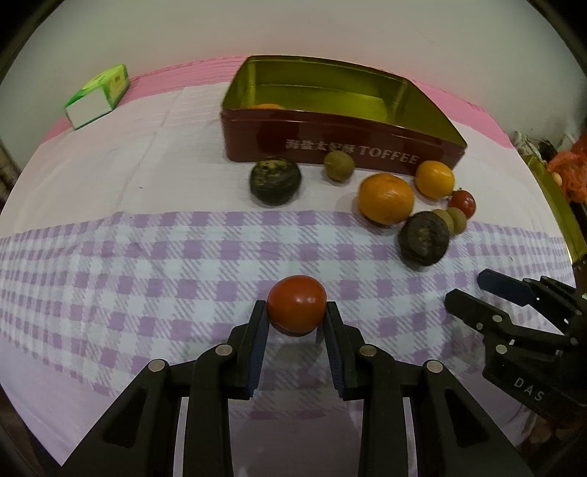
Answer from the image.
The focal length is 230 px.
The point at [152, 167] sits 17.2cm from the camera.
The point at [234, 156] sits 17.5cm from the camera.
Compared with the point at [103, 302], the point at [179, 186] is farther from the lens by 4.9cm.
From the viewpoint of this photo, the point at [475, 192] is 20.0cm away.
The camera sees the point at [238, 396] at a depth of 6.5cm.
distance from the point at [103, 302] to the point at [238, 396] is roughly 12.6cm
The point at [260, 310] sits 10.6cm from the camera.
